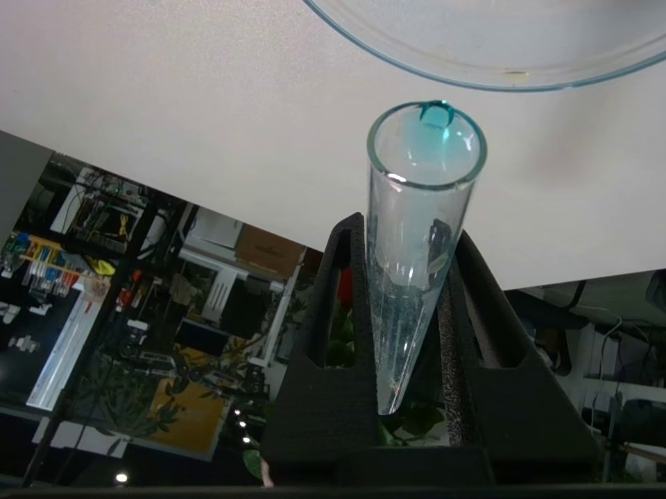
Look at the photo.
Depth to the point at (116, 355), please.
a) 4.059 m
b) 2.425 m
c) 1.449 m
b
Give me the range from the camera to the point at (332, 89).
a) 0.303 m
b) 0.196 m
b
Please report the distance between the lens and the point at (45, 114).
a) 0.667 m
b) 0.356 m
b
